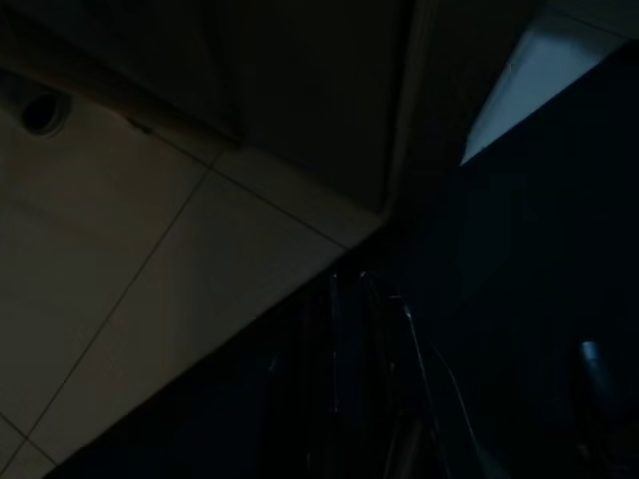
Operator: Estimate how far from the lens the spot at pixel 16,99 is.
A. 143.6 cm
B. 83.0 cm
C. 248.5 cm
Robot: B.
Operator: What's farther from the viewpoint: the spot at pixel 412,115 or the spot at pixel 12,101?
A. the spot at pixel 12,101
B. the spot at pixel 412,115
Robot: A.
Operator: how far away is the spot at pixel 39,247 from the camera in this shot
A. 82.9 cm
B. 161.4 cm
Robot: A.
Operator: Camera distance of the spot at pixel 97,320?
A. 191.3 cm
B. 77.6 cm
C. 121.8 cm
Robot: B.
